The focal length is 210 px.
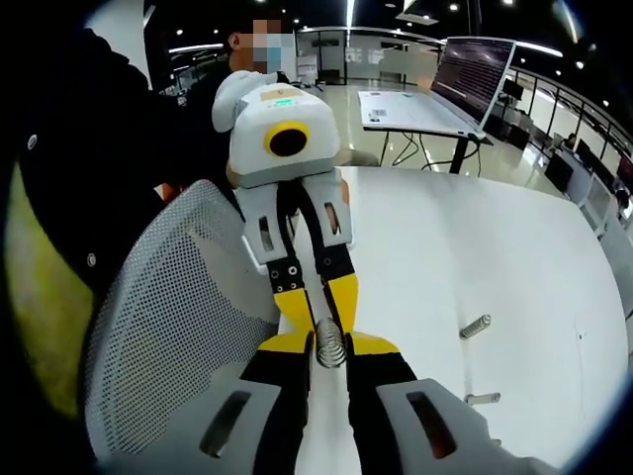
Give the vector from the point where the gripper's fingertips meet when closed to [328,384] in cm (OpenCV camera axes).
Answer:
(0.0, 9.9, 7.1)

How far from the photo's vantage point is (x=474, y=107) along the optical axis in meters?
0.286

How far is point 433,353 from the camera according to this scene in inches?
8.08

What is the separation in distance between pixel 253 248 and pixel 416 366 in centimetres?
22.1

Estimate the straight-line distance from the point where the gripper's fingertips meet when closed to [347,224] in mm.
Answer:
80

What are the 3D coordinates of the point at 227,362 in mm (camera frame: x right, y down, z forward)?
(-115, 144, 200)

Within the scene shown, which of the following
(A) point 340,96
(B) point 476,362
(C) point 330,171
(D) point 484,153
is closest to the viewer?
(C) point 330,171

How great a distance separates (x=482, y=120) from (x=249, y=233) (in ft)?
1.463

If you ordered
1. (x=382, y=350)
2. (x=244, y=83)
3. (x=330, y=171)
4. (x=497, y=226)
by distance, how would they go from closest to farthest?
(x=382, y=350) → (x=244, y=83) → (x=330, y=171) → (x=497, y=226)

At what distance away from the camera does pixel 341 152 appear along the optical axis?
78.8 cm

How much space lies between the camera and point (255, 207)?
0.146m

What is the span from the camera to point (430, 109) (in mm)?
391

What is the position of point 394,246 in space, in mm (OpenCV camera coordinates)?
(109, 8, 318)

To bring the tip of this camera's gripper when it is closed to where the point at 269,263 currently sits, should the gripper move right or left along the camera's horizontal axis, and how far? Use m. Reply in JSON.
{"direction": "left", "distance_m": 0.041}

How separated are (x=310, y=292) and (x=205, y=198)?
0.178m

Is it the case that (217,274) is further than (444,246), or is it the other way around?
(444,246)

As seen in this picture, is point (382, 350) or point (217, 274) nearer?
point (382, 350)

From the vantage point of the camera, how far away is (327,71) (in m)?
4.322

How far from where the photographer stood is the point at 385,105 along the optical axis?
414mm

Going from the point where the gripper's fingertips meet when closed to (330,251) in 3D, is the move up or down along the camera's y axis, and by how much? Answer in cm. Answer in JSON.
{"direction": "up", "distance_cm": 5.5}

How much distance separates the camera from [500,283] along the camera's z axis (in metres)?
0.252

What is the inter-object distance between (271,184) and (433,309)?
0.812 feet

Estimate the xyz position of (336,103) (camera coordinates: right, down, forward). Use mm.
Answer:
(254, -2978, 3812)

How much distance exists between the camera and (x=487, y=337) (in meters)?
0.202

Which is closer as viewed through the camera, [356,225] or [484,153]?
[356,225]

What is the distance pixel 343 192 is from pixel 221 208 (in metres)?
0.142

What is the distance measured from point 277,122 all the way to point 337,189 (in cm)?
7.4
